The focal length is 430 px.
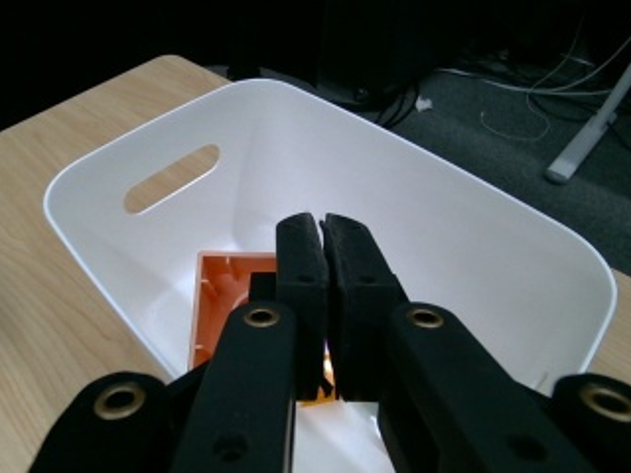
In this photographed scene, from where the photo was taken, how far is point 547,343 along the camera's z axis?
24.3 centimetres

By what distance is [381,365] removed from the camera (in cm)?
8.1

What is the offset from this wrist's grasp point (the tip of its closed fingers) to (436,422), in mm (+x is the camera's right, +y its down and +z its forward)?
(16, 18, -56)

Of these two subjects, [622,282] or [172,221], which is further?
[622,282]

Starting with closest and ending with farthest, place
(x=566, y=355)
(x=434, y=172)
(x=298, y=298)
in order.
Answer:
(x=298, y=298) → (x=566, y=355) → (x=434, y=172)

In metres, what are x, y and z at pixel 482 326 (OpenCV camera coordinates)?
(0.109, 0.059, 0.291)

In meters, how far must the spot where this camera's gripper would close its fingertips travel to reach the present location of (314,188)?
0.231

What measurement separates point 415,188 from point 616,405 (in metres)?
0.218

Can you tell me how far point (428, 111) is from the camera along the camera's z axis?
1.700 metres

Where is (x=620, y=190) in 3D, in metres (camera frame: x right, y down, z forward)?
(0.979, -0.150, 1.453)

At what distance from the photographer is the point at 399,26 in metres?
1.404

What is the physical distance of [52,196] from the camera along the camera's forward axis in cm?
22.2

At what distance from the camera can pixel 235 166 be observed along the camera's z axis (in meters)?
0.342

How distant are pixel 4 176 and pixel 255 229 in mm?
295

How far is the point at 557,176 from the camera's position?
4.704 feet

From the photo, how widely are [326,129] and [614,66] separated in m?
1.944

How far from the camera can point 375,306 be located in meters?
0.080

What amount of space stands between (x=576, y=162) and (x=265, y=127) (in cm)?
145.3

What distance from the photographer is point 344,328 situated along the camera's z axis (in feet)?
0.265

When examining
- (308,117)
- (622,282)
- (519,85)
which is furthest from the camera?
(519,85)

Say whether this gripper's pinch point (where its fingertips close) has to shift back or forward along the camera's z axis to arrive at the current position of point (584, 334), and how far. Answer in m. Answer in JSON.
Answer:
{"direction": "forward", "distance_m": 0.086}

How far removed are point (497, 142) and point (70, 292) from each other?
1.557 meters

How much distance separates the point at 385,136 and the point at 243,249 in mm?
175

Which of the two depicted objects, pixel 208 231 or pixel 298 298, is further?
pixel 208 231

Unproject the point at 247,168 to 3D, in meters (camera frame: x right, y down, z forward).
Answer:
(-0.056, -0.056, 0.349)

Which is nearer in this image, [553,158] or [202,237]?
[202,237]

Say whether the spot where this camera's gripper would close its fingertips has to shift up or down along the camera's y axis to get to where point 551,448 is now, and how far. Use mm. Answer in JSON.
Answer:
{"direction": "down", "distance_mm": 17}
